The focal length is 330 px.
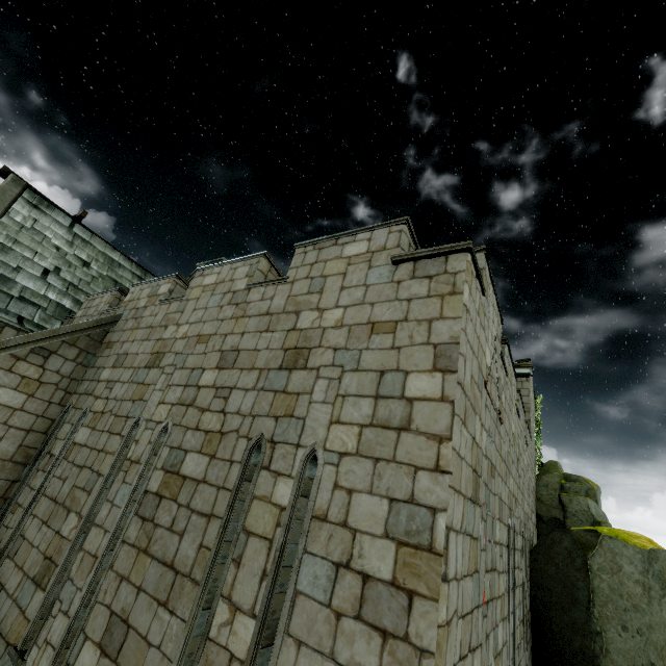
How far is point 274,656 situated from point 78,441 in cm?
627

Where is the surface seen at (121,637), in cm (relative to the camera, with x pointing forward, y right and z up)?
(418, -266, -382)

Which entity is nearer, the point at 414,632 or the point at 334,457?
the point at 414,632

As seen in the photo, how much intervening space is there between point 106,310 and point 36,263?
4550 mm

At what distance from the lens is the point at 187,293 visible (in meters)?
8.05

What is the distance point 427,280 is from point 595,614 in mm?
9934

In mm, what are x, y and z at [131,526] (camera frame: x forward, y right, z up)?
(5070, -3066, -2939)

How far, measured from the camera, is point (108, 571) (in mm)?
4832

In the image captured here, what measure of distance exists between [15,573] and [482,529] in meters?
7.94

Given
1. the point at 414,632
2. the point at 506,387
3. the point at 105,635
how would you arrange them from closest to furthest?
the point at 414,632 → the point at 105,635 → the point at 506,387

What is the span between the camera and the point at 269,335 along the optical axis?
5.71 m

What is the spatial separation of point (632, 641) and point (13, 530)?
13944 mm

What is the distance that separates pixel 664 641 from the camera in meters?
7.89

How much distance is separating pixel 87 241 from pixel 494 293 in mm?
16578

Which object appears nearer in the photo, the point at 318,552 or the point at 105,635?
the point at 318,552

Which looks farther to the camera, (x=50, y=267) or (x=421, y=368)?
(x=50, y=267)

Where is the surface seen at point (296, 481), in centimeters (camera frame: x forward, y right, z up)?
(404, -45, -180)

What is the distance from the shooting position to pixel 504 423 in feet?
22.3

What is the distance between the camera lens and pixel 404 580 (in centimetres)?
301

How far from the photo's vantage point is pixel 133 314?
9070 mm

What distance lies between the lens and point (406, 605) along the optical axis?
115 inches

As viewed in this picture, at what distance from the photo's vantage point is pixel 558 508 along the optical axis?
560 inches

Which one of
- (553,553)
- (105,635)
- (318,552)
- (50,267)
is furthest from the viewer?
(50,267)
